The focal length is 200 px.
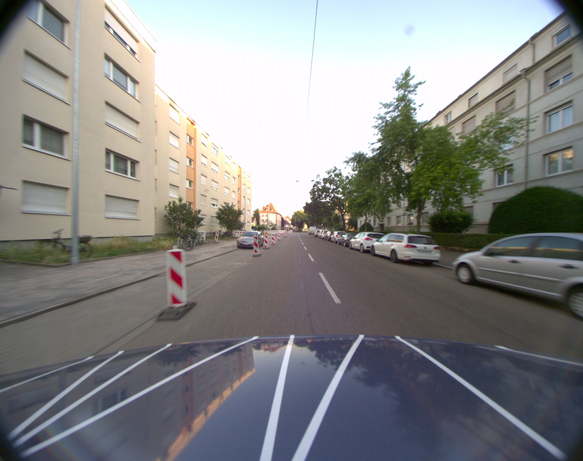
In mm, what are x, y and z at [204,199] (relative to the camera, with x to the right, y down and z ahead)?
(-12475, -4679, 28864)

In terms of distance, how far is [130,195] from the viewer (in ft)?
45.2

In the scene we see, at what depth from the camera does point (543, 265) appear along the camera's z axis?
402cm

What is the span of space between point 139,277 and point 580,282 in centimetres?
1051

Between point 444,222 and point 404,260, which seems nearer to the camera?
point 404,260

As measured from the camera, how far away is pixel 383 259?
12.0 meters

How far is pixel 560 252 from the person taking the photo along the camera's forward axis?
3872 millimetres

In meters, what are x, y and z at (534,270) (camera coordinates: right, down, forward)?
(4.84, 0.76, 4.09)

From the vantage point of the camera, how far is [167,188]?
21.2 meters

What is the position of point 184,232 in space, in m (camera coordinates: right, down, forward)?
(-10.89, 0.00, 20.53)

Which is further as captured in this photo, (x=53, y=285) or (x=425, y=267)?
(x=425, y=267)

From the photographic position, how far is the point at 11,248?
26.3 feet

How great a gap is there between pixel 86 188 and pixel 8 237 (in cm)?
380

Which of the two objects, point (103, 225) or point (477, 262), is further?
point (103, 225)

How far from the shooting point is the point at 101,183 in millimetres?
11858

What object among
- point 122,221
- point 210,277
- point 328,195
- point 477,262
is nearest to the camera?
point 477,262

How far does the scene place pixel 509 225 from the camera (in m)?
11.0

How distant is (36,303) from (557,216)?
19.1m

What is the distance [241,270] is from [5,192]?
881 centimetres

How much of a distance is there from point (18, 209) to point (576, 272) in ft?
55.9

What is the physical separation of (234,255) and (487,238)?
1495cm

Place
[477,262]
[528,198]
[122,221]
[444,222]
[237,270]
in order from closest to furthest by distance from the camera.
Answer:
[477,262] → [237,270] → [528,198] → [122,221] → [444,222]

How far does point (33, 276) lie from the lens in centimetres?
653
